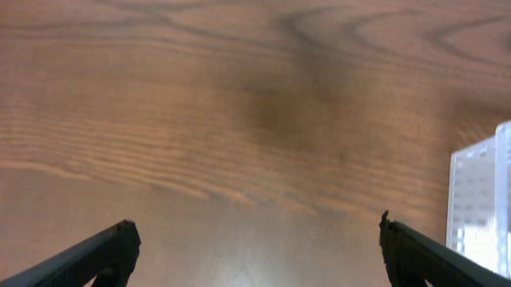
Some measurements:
Compute the distance along the gripper's forward axis from the finger tips to the white container at pixel [477, 215]. Roughly is fine. 5 in.
Does the white container at pixel [477, 215] sit on the left-hand side of the gripper in this picture? Nope.
